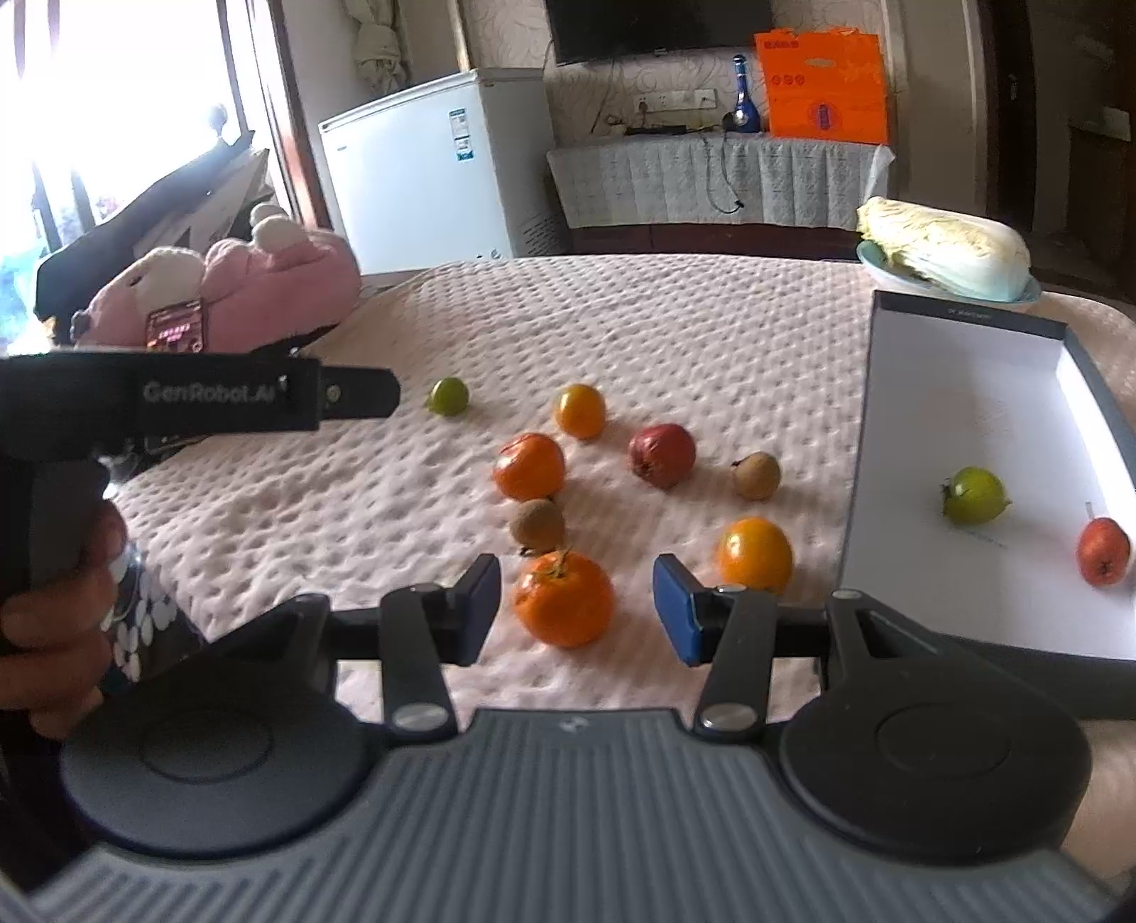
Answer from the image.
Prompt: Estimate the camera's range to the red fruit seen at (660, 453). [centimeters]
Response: About 26.3 centimeters from the camera.

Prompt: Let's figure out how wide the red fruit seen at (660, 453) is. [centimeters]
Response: roughly 3.4 centimeters

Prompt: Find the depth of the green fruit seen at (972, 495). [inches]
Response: Roughly 7.6 inches from the viewpoint.

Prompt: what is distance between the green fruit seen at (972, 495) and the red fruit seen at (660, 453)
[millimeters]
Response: That's roughly 159 millimeters.

